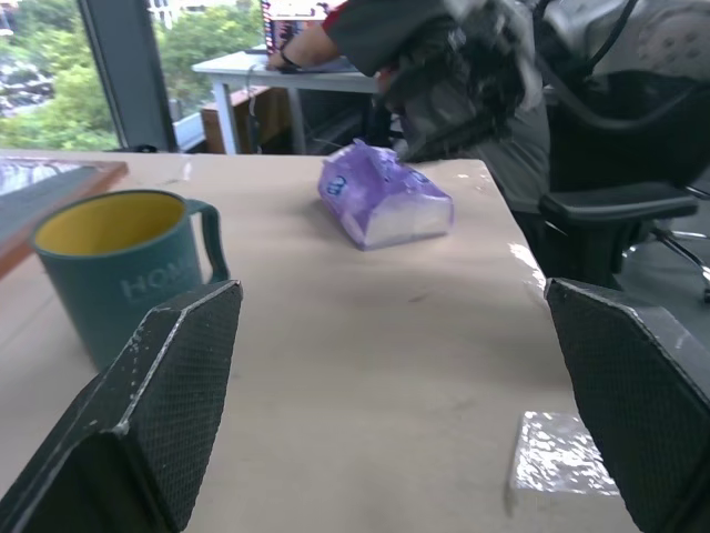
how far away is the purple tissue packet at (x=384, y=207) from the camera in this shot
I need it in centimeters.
Depth: 36.4 cm.
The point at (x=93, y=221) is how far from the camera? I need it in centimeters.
Approximately 25.5 cm.
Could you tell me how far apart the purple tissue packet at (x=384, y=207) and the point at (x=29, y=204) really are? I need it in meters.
Just about 0.350 m.
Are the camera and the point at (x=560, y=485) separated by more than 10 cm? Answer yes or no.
Yes
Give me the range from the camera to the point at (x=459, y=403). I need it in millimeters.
Depth: 242 mm.
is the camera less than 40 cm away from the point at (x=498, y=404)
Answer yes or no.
Yes
